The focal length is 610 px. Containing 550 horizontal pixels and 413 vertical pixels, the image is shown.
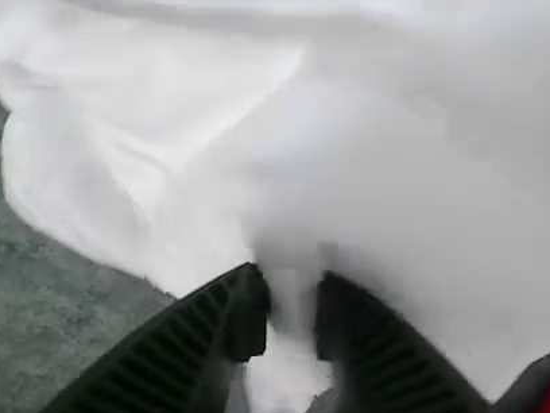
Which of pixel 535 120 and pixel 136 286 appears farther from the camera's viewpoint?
pixel 136 286

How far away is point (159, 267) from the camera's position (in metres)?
0.177

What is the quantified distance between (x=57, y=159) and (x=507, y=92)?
0.121m

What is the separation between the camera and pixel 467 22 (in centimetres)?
14.0

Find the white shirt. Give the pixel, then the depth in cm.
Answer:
[403,128], 14.6 cm

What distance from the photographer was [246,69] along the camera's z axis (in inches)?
5.69

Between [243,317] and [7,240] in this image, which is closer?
[243,317]

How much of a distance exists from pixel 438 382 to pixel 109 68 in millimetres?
108

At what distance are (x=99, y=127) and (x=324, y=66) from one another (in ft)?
0.200

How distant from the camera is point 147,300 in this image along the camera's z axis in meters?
0.202

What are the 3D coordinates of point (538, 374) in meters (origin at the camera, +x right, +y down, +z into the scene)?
(0.087, 0.055, 0.199)

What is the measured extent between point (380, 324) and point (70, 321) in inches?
5.28

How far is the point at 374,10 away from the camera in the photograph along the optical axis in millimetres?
141

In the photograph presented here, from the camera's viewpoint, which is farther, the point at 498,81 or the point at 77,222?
the point at 77,222

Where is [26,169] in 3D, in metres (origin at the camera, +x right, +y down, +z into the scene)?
(-0.070, -0.011, 0.176)

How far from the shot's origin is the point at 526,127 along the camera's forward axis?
144 millimetres

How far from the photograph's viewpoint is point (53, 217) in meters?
0.185

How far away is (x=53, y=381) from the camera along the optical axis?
0.229 meters
